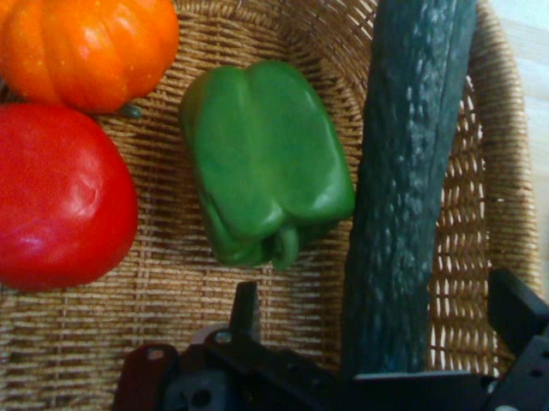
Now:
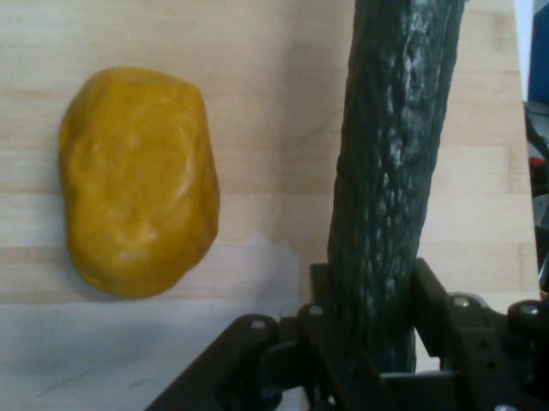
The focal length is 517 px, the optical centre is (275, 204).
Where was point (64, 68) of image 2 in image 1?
out of view
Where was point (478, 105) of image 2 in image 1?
out of view
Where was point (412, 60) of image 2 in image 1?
out of view
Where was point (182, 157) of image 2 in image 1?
out of view
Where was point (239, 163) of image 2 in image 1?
out of view
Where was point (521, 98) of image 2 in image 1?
out of view
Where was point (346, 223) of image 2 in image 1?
moved
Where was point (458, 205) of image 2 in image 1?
out of view
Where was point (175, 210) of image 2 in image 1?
out of view
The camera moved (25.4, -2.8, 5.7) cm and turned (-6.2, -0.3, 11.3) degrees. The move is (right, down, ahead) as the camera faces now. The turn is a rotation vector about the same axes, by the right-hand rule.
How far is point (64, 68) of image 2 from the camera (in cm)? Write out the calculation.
Same point in image 1: out of view, so can't triangulate
Estimated depth: about 23.8 cm
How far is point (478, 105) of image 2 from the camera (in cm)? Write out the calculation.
Same point in image 1: out of view, so can't triangulate
Estimated depth: about 26.5 cm
